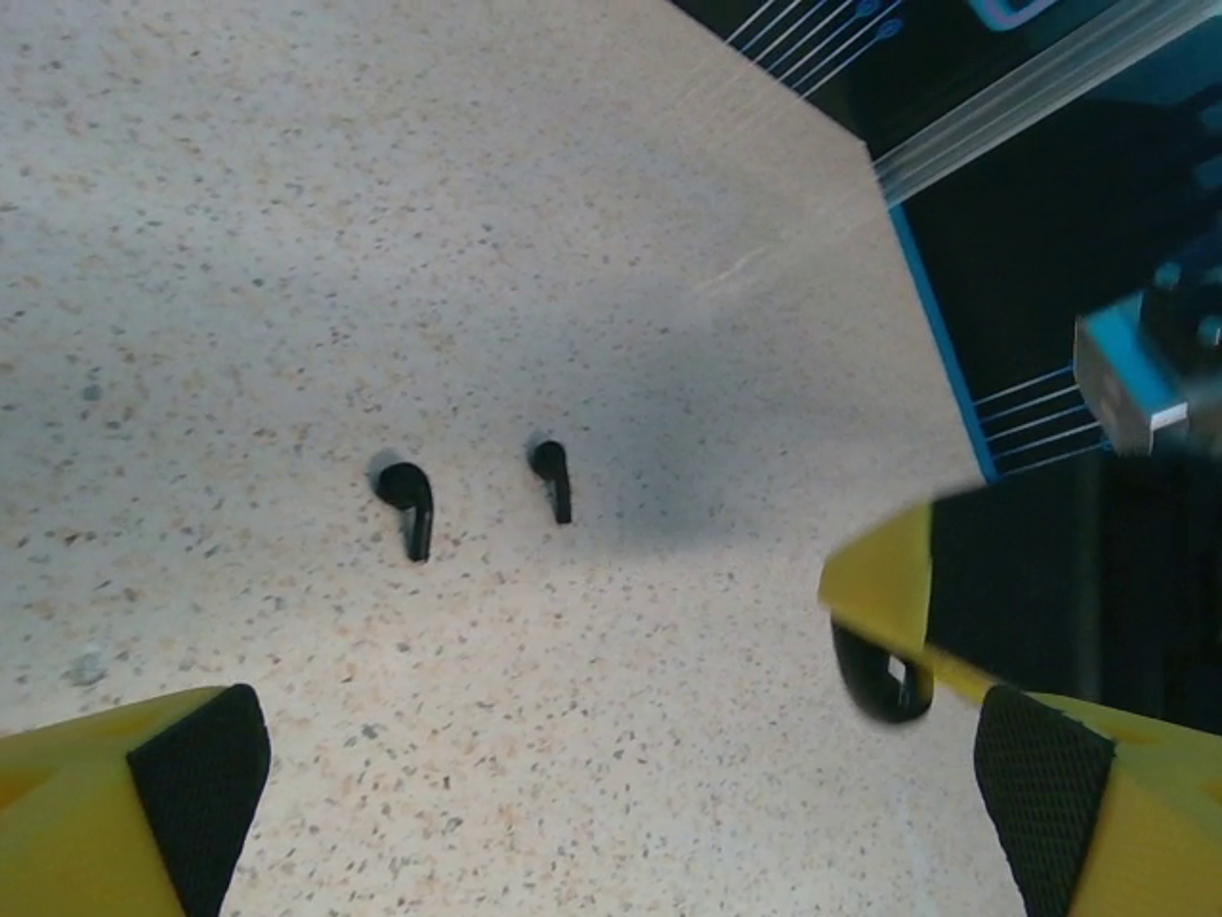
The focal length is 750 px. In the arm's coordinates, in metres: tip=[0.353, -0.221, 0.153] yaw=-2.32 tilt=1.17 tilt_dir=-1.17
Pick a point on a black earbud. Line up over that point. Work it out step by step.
Black earbud: pixel (405, 488)
Where the gripper would land: (228, 798)
Gap right in the image ≈ 0.027 m
Gap up in the image ≈ 0.092 m
Image right, in the arm's axes = (cos(yaw), sin(yaw)) = (cos(-2.32), sin(-2.32)) = (-0.681, -0.732)
Image up, in the arm's axes = (-sin(yaw), cos(yaw)) = (0.732, -0.681)
Move = gap right · image right + gap up · image up = 0.027 · (-0.681, -0.732) + 0.092 · (0.732, -0.681) = (0.049, -0.082) m
New position = tip + move = (0.353, -0.221) + (0.049, -0.082) = (0.402, -0.303) m
Distance to move = √(0.049² + (-0.082)²) = 0.096 m
Lined up before the move (within 0.02 m)? 0.096 ≥ 0.02, so no
